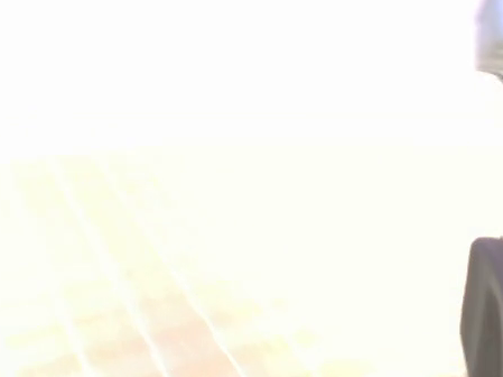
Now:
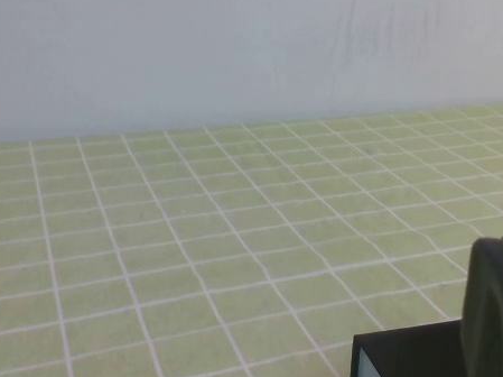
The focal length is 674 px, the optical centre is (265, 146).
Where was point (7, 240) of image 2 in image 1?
out of view
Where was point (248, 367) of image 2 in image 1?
out of view
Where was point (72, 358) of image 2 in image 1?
out of view
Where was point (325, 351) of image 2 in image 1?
out of view
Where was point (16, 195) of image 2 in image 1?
out of view
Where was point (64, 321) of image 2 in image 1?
out of view
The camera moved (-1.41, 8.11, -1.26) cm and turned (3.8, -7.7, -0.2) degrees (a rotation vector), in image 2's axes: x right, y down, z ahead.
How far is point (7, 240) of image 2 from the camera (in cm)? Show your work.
Match in image 1: out of view, so can't triangulate
Depth by eye ≈ 52.7 cm
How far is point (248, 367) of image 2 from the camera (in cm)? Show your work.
Match in image 1: out of view, so can't triangulate
Depth by eye ≈ 40.2 cm
